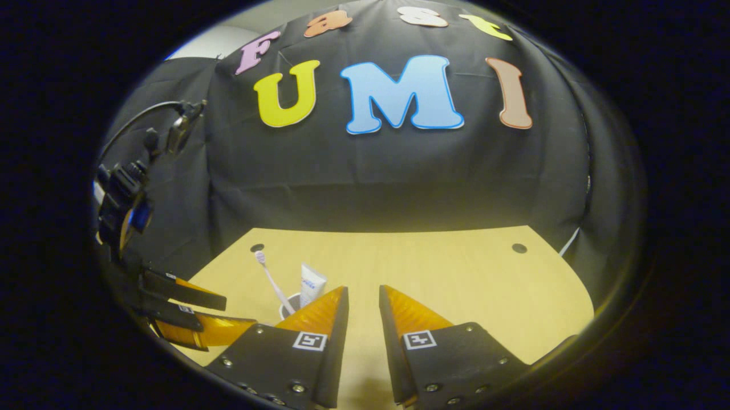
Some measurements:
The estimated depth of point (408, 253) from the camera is 20.1 inches.
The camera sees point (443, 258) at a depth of 18.2 inches.
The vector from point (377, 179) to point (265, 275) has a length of 18.0 inches.
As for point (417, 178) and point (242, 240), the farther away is point (242, 240).
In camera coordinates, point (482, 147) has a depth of 16.3 inches.
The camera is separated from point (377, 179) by 22.1 inches.
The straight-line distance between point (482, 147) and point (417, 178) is 9.0 inches.
